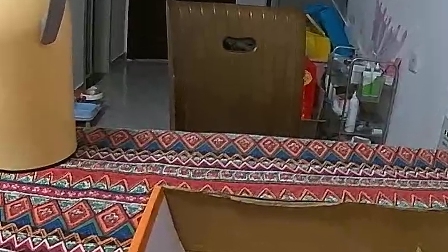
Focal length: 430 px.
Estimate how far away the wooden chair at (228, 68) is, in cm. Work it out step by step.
Physical size ≈ 37.8 cm
Edges: (168, 65), (303, 72)
Apparent size = √((303 − 168)² + (72 − 65)²) = 135 px
Depth = focal length × physical size / apparent size = 430 × 37.8 / 135 = 120.4 cm
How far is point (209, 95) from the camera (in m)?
1.13
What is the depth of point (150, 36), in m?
4.64
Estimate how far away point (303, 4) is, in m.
2.90
